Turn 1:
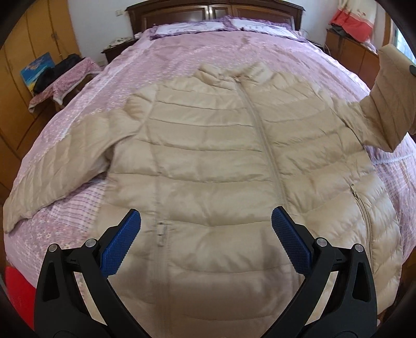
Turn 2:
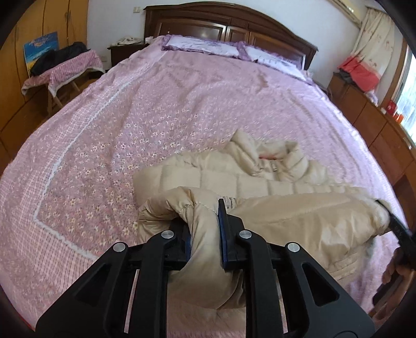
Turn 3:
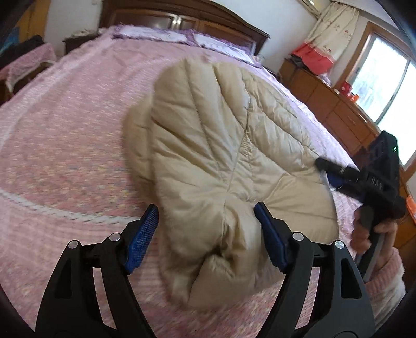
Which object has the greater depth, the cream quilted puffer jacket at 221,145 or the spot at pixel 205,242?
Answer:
the cream quilted puffer jacket at 221,145
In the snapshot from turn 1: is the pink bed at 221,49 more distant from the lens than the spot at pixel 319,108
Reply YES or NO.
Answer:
YES
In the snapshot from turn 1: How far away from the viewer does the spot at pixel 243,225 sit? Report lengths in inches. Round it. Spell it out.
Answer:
five inches
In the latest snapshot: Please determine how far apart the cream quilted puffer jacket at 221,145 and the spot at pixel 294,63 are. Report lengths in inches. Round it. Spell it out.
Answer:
ninety-nine inches
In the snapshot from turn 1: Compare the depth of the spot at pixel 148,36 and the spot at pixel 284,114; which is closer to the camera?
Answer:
the spot at pixel 284,114
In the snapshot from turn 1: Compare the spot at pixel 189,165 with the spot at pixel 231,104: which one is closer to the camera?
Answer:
the spot at pixel 189,165
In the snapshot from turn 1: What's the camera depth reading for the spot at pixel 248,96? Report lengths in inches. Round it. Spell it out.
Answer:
eleven inches
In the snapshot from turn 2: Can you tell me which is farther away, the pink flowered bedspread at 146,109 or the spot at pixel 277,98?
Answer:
the spot at pixel 277,98
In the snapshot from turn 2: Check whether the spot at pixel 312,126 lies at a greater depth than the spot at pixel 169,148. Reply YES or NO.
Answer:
YES
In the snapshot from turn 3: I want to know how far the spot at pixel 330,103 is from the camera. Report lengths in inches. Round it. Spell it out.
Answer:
fifty-one inches
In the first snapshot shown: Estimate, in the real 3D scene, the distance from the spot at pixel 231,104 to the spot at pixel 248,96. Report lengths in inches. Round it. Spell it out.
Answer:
two inches
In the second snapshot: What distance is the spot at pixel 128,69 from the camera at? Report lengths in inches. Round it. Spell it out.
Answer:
twenty-five inches
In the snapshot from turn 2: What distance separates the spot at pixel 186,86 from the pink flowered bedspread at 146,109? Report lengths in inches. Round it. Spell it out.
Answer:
nine inches
